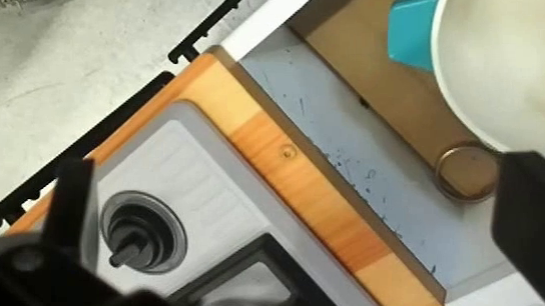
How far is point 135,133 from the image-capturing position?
1.219ft

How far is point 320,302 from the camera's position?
36.0cm

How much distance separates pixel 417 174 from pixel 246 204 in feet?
0.39

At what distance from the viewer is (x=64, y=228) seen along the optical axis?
4.83 inches

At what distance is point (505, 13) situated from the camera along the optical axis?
0.38 metres

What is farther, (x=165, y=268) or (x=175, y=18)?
(x=175, y=18)

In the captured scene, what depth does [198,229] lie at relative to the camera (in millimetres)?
371

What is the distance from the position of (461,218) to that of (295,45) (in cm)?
13.4

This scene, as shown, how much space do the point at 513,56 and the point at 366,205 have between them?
0.344ft

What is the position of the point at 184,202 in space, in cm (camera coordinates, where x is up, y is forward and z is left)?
(-2.5, 36.7, 4.4)

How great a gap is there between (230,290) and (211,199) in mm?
52

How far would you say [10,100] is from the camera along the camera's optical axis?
1167 millimetres

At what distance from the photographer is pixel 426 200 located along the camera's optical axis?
1.379 ft

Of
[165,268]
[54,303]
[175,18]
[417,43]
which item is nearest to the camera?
[54,303]

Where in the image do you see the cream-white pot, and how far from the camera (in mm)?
(500,12), 375 mm

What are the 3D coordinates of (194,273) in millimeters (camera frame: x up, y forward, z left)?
(-63, 384, 41)

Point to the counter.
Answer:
(314, 193)

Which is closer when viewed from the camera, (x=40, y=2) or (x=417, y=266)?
(x=417, y=266)

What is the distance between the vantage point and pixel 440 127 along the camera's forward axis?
1.390 feet
